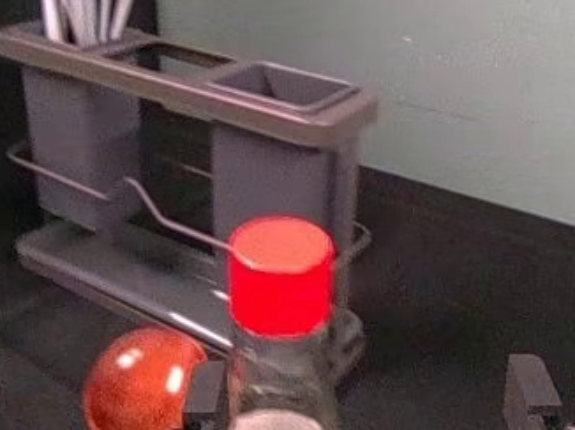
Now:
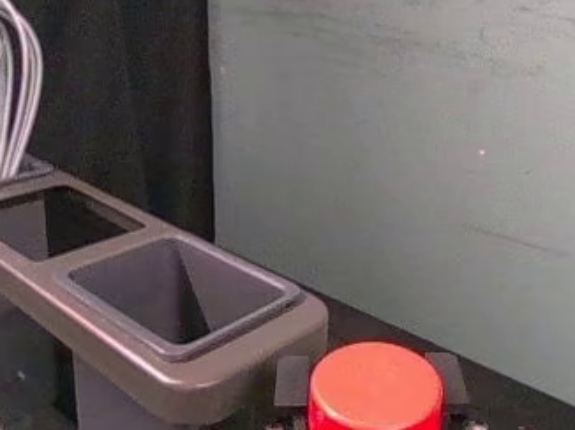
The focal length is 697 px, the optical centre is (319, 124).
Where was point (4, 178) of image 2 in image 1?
[114, 38]
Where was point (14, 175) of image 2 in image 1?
[120, 36]
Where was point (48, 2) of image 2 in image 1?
out of view
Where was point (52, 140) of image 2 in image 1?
hidden
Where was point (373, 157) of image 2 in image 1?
[312, 49]
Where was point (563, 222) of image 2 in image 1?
[474, 92]
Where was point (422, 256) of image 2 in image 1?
hidden
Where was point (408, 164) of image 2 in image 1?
[344, 53]
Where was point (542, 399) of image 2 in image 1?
[475, 200]
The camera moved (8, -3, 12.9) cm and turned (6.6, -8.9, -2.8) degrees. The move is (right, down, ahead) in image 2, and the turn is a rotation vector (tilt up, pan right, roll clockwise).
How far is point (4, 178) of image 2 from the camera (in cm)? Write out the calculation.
In image 1: (114, 38)
Lens distortion: small
Corrected for the turn = (114, 38) rotated by (-6.6, 8.9, 2.8) degrees = (231, 113)
Parallax in x = 231 - 4 = 227 px
Pixels from centre = 231 - 319 = -88 px
Depth = (focal length * move right - pixels from centre * move ahead) / parallax = (697 * 8 - (-88) * 12.9) / 227 = (5576 - (-1135.2)) / 227 = 6711.2 / 227 = 29.6 cm
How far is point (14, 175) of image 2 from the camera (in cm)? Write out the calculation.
In image 1: (120, 36)
Lens distortion: small
Corrected for the turn = (120, 36) rotated by (-6.6, 8.9, 2.8) degrees = (237, 112)
Parallax in x = 237 - 14 = 223 px
Pixels from centre = 237 - 319 = -82 px
Depth = (focal length * move right - pixels from centre * move ahead) / parallax = (697 * 8 - (-82) * 12.9) / 223 = (5576 - (-1057.8)) / 223 = 6633.8 / 223 = 29.7 cm
